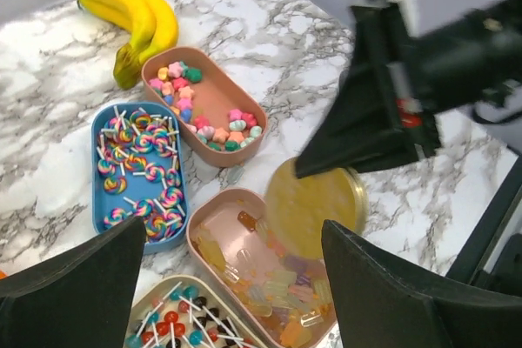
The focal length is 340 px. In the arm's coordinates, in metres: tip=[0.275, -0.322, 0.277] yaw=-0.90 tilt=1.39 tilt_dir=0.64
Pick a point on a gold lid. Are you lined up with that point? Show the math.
Gold lid: pixel (300, 204)
Going straight down, the gripper lands at: (200, 315)
Error right in the picture ~ 0.066 m
Error up in the picture ~ 0.062 m
Picture right, in the arm's axes = (cos(yaw), sin(yaw)) = (cos(-0.90), sin(-0.90)) = (0.622, -0.783)
Picture up, in the arm's axes = (-sin(yaw), cos(yaw)) = (0.783, 0.622)
Move = error right * picture right + error up * picture up = 0.066 * (0.622, -0.783) + 0.062 * (0.783, 0.622) = (0.090, -0.013) m
New position = tip + move = (0.275, -0.322) + (0.090, -0.013) = (0.365, -0.335) m
Distance to move = sqrt(0.090**2 + (-0.013)**2) = 0.091 m
Lined up (within 0.02 m)? 0.091 >= 0.02, so no
